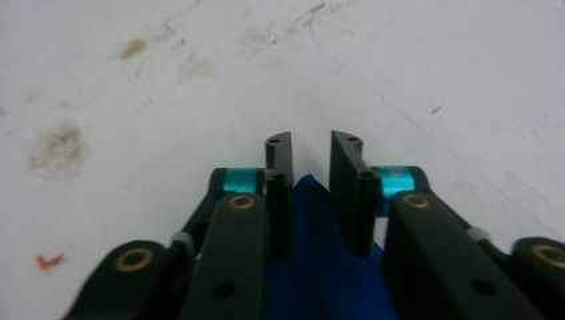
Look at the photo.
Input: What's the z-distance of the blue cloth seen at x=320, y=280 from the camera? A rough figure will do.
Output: Approx. 0.09 metres
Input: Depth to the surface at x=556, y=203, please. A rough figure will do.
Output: Approx. 0.10 metres
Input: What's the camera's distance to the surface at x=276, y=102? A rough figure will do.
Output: Approx. 0.14 metres
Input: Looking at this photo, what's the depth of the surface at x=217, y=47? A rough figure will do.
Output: Approx. 0.16 metres
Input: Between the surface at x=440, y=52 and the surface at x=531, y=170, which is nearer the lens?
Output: The surface at x=531, y=170
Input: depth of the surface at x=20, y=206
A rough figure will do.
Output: Approx. 0.13 metres
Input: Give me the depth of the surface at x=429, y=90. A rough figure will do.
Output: Approx. 0.13 metres
